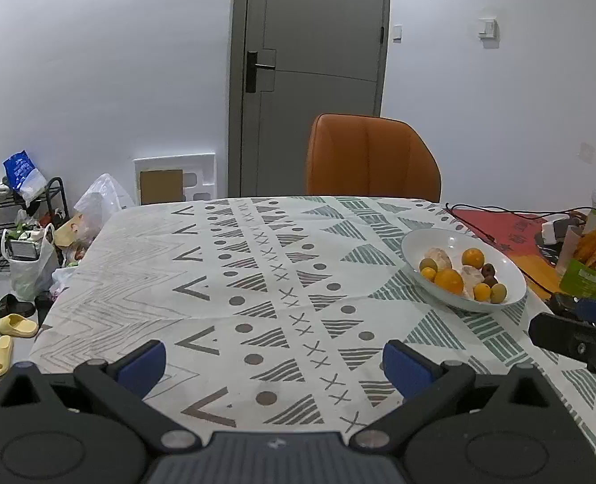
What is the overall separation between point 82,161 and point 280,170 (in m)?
1.163

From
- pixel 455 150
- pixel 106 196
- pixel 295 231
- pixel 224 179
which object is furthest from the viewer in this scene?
pixel 224 179

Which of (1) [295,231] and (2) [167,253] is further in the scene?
(1) [295,231]

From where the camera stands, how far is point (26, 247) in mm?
1252

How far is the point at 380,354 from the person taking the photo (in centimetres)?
32.0

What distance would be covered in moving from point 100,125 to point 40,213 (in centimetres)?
62.3

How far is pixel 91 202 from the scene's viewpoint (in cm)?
144.7

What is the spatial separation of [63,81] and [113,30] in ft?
1.274

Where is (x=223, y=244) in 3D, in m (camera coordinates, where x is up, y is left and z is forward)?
(-0.003, 0.113, 0.491)

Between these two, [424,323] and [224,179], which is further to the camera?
[224,179]

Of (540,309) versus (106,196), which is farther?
(106,196)

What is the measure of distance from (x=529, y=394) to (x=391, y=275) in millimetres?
387

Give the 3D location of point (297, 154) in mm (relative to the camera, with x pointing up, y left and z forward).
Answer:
(508, 0, 1884)

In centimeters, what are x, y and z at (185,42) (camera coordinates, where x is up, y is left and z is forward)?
(106.2, 56.3, 143.1)

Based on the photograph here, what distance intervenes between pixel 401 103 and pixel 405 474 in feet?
6.169

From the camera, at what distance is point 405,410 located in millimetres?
68

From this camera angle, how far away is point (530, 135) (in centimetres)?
88.7

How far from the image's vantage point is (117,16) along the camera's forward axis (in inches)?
48.88

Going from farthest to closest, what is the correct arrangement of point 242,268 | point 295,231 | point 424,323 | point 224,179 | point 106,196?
point 224,179, point 106,196, point 295,231, point 242,268, point 424,323

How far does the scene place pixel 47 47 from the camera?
3.846 ft

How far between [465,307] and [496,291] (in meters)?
0.075

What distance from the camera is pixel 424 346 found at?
33.5 centimetres

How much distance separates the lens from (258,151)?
1820mm
